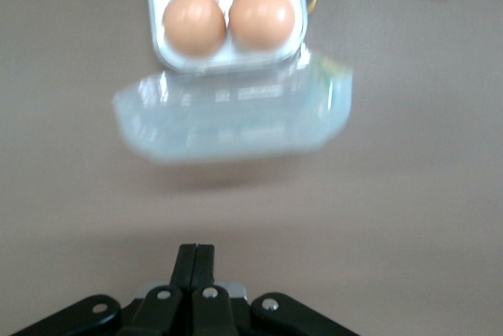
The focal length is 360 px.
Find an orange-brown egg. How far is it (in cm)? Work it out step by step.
Location: (261, 11)
Edges: (229, 15), (294, 15)
Size in pixels = 294 − 229 = 65 px
True size ≈ 3.7 cm
Distance from the camera = focal length × true size / size in pixels = 360 × 3.7 / 65 = 20.5 cm
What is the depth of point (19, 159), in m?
0.269
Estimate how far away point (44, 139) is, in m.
0.268
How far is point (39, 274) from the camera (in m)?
0.264
